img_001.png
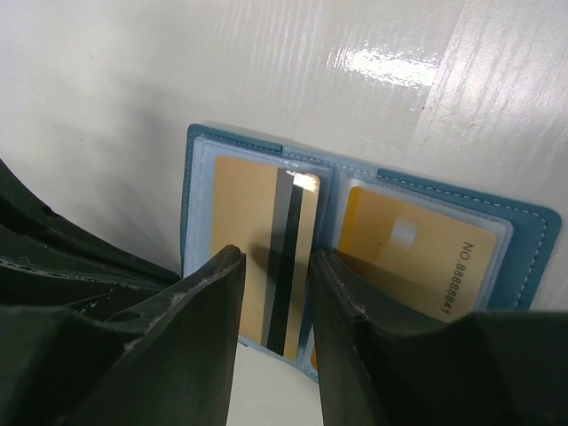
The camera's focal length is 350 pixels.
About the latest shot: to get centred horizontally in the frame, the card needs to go left.
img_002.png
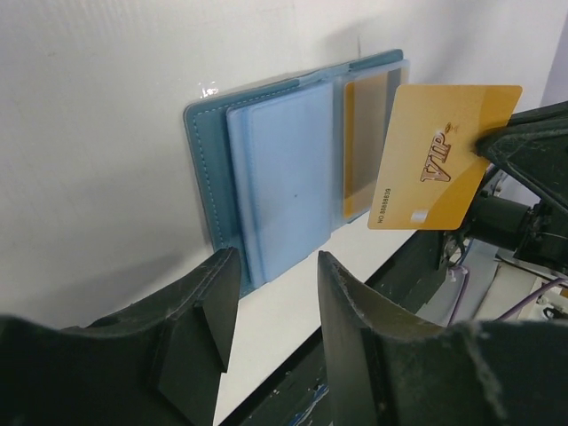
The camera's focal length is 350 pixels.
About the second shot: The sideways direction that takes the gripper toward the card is right.
